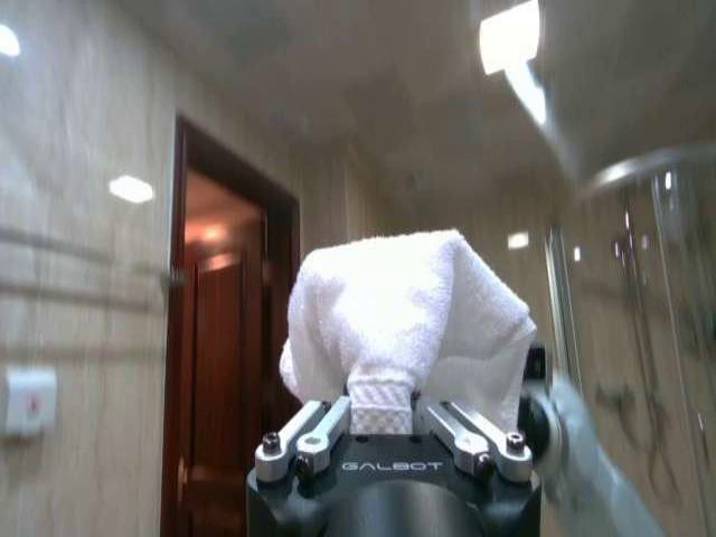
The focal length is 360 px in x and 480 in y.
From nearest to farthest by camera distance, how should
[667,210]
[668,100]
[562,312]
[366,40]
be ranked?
[366,40], [667,210], [668,100], [562,312]

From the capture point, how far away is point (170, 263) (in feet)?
4.378

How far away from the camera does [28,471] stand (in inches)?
35.74

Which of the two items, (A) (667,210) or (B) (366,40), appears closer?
(B) (366,40)

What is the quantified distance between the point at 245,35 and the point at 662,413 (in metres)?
2.728

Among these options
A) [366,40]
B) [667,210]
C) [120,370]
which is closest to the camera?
[120,370]

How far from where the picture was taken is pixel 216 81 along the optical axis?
162.8 centimetres

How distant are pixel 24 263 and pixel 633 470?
2.964 meters

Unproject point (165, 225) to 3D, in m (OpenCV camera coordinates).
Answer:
(-0.729, -0.134, 1.330)

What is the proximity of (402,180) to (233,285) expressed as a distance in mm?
1231

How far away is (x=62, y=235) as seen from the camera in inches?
40.40

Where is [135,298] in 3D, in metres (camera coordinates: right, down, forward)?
(-0.757, 0.061, 1.201)

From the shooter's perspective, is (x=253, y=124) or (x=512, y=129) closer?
(x=253, y=124)

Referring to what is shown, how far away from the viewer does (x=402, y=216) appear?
2.996 meters

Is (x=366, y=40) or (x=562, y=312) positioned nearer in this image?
(x=366, y=40)

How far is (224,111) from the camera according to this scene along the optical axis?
1.663 meters

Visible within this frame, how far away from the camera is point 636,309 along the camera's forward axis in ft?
7.487

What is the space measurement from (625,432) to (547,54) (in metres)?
1.780

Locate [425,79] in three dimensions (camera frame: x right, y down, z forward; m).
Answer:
(0.303, -0.696, 1.732)

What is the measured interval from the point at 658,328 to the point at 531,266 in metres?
0.777

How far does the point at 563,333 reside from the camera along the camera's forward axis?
2.446 meters

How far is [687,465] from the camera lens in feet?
6.805

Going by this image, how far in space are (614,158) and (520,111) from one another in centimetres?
98.0
